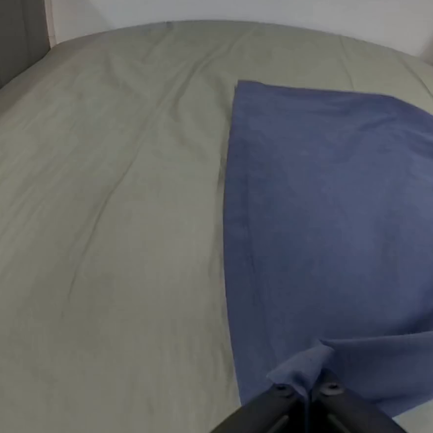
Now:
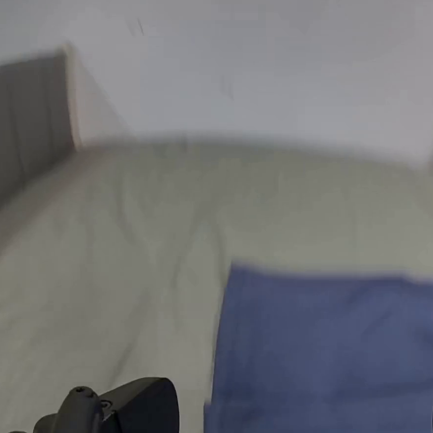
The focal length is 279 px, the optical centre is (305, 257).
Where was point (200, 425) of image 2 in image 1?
[211, 220]
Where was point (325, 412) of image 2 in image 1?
[343, 210]
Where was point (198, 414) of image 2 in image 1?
[208, 210]
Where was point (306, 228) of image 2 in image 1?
[305, 80]
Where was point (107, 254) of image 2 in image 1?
[100, 102]
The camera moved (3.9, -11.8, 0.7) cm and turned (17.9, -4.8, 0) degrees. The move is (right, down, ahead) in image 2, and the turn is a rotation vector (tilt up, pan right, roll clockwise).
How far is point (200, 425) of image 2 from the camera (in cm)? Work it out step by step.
Match in image 1: (211, 220)
Lens distortion: too large to triangulate
Depth: about 22.2 cm
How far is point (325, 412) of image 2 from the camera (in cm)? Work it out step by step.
Match in image 1: (343, 210)
Lens distortion: too large to triangulate
Depth: about 25.4 cm
